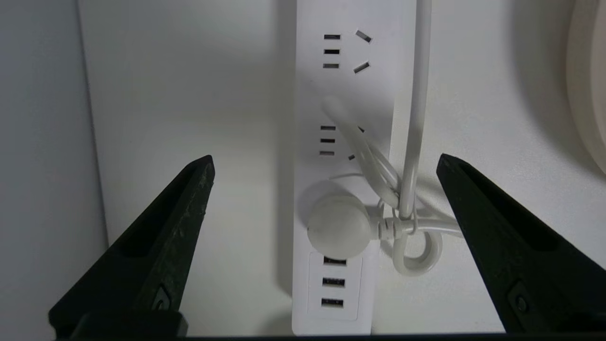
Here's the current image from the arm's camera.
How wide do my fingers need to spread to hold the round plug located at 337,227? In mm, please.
About 32 millimetres across.
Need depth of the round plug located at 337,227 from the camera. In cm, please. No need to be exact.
That's 15 centimetres.
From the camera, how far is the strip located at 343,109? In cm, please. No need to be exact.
It's 15 centimetres away.
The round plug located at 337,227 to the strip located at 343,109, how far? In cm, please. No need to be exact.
~6 centimetres
